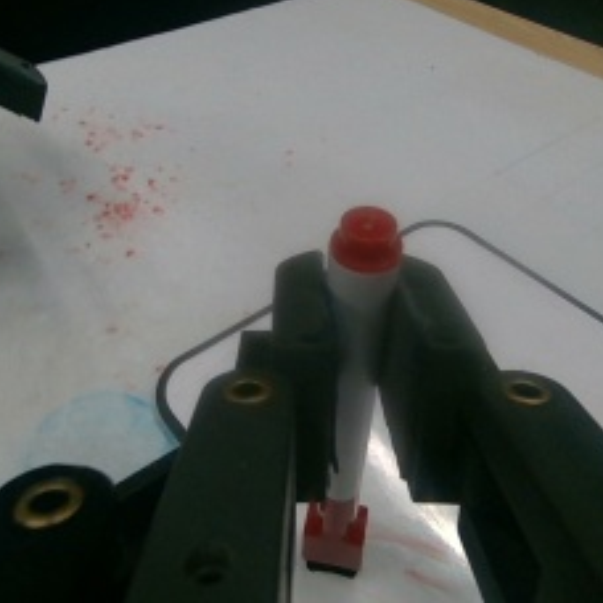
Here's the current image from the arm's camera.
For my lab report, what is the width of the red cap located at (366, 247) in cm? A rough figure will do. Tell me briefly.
Close to 1 cm.
